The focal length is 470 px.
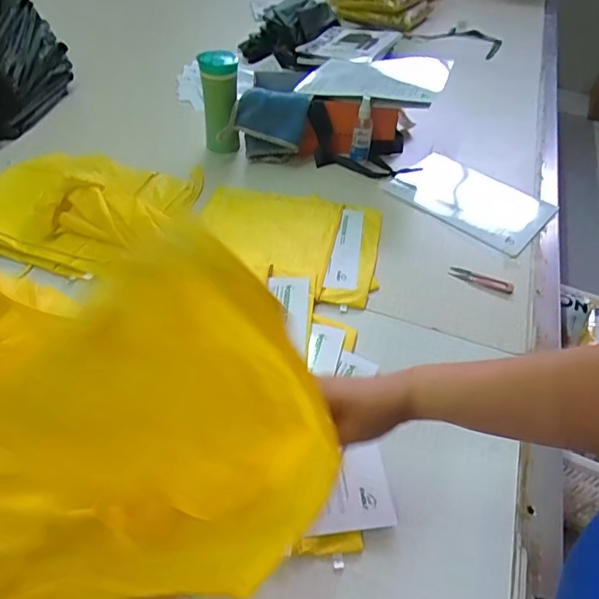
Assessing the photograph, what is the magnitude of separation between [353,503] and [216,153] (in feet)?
2.534

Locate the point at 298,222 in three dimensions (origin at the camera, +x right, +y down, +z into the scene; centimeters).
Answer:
(-0.2, -13.7, 83.9)

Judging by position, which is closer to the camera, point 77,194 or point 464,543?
point 464,543

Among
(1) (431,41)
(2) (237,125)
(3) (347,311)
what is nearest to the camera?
(3) (347,311)

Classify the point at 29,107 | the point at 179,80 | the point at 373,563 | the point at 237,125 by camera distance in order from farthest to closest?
the point at 179,80
the point at 29,107
the point at 237,125
the point at 373,563

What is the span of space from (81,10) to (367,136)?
1234 millimetres

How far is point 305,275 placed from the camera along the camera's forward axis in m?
0.752

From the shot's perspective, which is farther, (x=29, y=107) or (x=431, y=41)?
(x=431, y=41)

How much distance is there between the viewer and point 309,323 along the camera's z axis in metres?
0.672

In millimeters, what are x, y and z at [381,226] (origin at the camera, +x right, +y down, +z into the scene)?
(149, -133, 864)

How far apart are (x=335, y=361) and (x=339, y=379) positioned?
190 mm

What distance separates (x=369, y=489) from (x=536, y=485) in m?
0.191

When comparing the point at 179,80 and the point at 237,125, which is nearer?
the point at 237,125

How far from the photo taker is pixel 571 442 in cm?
38.6

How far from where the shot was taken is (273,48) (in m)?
1.297

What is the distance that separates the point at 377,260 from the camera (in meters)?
0.791

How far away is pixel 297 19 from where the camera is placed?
124.2 cm

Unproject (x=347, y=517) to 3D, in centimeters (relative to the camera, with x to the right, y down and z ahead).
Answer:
(5.1, 23.5, 51.0)

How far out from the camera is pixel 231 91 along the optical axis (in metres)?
0.916

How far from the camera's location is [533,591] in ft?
1.577

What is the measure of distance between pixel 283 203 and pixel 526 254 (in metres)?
0.453

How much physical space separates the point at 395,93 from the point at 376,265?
0.380m

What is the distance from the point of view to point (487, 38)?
1.778 m
